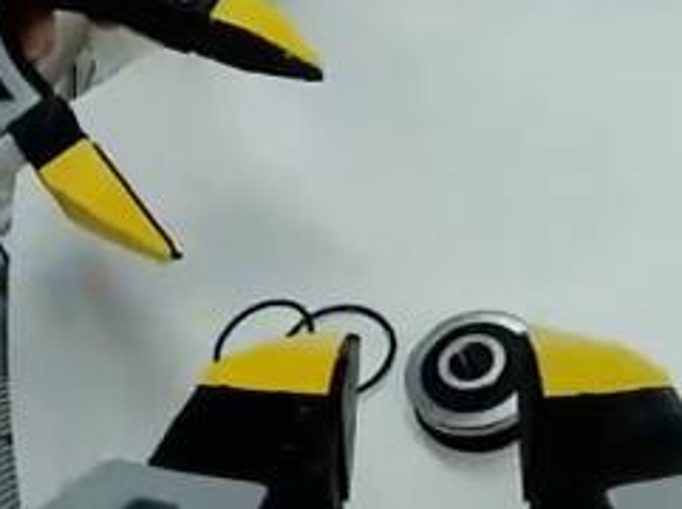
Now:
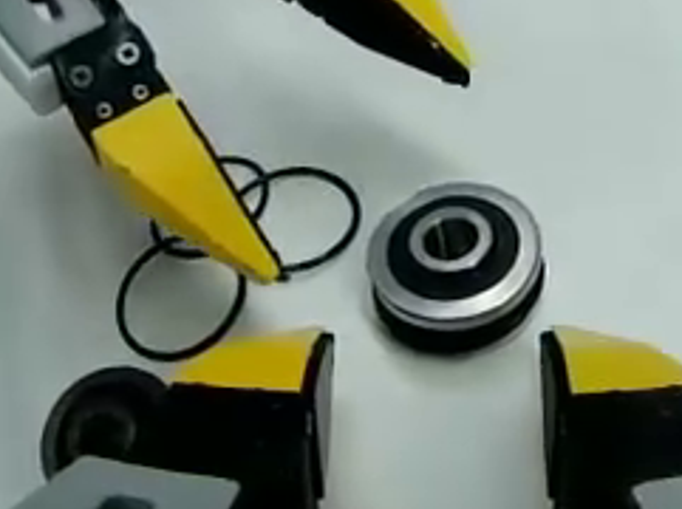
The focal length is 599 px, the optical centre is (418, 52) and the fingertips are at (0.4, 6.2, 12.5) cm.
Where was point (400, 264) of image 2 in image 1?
[432, 385]
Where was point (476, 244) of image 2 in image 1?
[493, 364]
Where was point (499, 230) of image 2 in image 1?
[511, 350]
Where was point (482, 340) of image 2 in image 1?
[504, 440]
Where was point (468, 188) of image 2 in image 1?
[483, 314]
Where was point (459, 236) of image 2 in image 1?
[479, 358]
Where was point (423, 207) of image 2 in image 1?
[447, 336]
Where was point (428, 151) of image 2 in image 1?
[439, 266]
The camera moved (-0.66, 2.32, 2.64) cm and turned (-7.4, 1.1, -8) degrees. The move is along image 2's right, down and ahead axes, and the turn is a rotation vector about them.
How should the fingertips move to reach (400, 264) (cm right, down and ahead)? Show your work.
In image 1: (432, 385)
Lens distortion: too large to triangulate
Estimated depth ~ 13.2 cm
Right of the camera ~ -0.4 cm
Down from the camera ~ 4.9 cm
Offset = (right, down, depth) - fingertips = (-0.4, 4.9, 13.2) - (0.4, 6.2, 12.5) = (-0.8, -1.3, 0.7) cm
Between the fingers? maybe
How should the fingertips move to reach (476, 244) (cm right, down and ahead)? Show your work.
In image 1: (493, 364)
Lens distortion: large, but it mostly cancels out here
Corrected for the turn = (493, 364) rotated by (7.4, -1.1, 8) degrees = (441, 277)
Parallax in x = 441 - 476 = -35 px
Pixels from centre = 441 - 418 = 23 px
Depth = (focal length * move right - pixels from centre * move ahead) / parallax = (599 * (-0.66) - 23 * 2.64) / (-35) = (-395.34 - 60.72) / (-35) = -456.06 / (-35) = 13.0 cm
Right of the camera = (x - centre x) * depth / focal length = (476 - 418) * 13.0 / 599 = 1.3 cm
Down from the camera = (y - centre y) * depth / focal length = (244 - 52) * 13.0 / 599 = 4.2 cm
Offset = (right, down, depth) - fingertips = (1.3, 4.2, 13.0) - (0.4, 6.2, 12.5) = (0.9, -2.0, 0.5) cm
Between the fingers? no
